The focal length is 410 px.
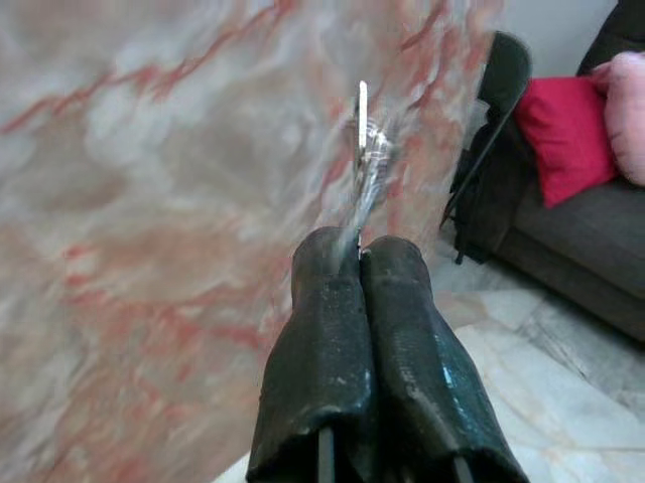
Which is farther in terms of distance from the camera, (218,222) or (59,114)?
(218,222)

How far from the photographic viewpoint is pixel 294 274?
0.088 meters

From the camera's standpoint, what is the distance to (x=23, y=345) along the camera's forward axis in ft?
0.983

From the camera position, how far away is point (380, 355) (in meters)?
0.062

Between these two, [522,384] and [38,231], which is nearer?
[38,231]

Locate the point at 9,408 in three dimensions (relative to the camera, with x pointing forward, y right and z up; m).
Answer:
(0.315, -0.245, -0.129)

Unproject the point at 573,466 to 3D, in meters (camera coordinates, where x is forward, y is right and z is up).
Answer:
(0.924, 0.561, -0.512)

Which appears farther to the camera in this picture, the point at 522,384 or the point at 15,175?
the point at 522,384

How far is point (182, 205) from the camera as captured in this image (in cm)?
34.2

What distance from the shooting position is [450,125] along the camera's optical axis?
24.03 inches

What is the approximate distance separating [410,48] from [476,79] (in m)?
0.193

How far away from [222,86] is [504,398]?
3.408 ft

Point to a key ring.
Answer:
(363, 141)

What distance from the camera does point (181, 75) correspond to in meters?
0.288

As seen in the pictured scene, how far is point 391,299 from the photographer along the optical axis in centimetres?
7.2

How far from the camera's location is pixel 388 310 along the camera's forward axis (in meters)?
0.069

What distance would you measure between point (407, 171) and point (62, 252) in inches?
17.14

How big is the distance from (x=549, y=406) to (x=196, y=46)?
1.143m
